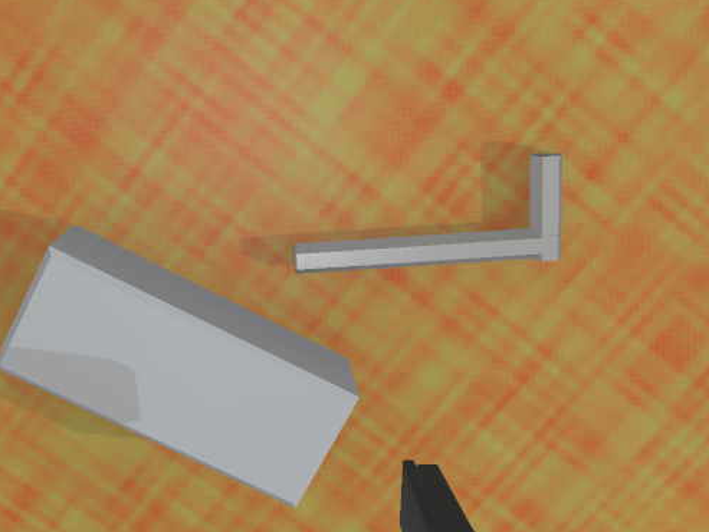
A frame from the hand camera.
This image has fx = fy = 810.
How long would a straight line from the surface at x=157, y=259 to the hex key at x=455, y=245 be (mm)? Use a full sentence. distance from the surface at x=157, y=259 to the hex key at x=455, y=245 is roughly 62 mm
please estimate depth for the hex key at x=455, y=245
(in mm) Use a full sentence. The hex key at x=455, y=245 appears at a camera distance of 168 mm.
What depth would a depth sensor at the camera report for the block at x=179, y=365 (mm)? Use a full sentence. From the viewpoint of this photo, the block at x=179, y=365 is 149 mm away.
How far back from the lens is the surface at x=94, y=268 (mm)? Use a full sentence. In camera coordinates, the surface at x=94, y=268 has a depth of 144 mm.
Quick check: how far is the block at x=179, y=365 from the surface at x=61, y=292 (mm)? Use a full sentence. The block at x=179, y=365 and the surface at x=61, y=292 sit about 26 mm from each other.
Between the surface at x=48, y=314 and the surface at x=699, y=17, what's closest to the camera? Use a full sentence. Comparing the surface at x=48, y=314 and the surface at x=699, y=17, the smaller distance from the camera belongs to the surface at x=48, y=314.
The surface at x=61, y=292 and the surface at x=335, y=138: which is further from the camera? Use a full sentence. Comparing the surface at x=61, y=292 with the surface at x=335, y=138, the object at greater depth is the surface at x=335, y=138.
